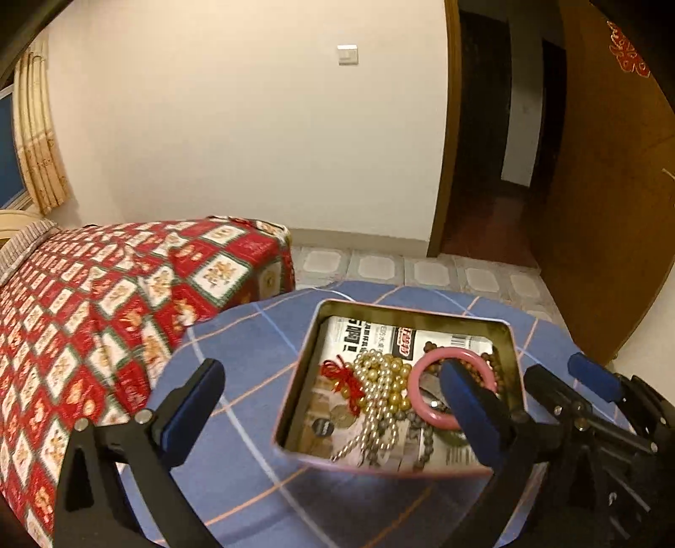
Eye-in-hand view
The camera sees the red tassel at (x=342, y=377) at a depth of 8.7 inches.
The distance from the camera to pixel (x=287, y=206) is 53.1 inches.
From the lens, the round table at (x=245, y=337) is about 10.7 inches away.
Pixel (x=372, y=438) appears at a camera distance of 7.5 inches.
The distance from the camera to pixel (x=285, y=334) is 10.9 inches.
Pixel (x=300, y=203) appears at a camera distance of 52.1 inches.
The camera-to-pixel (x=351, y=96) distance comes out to 35.7 inches.
